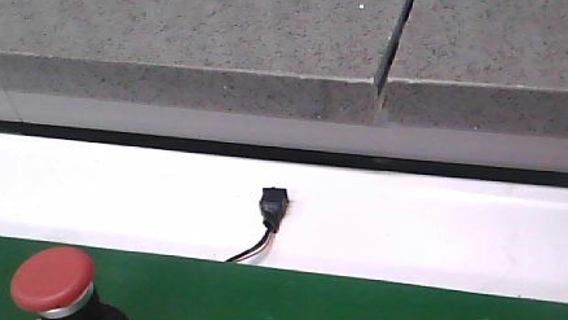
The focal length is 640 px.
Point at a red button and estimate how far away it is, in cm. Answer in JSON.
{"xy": [57, 274], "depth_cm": 29.8}
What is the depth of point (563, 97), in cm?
44.3
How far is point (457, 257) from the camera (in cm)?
46.9
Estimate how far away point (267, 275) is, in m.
0.381
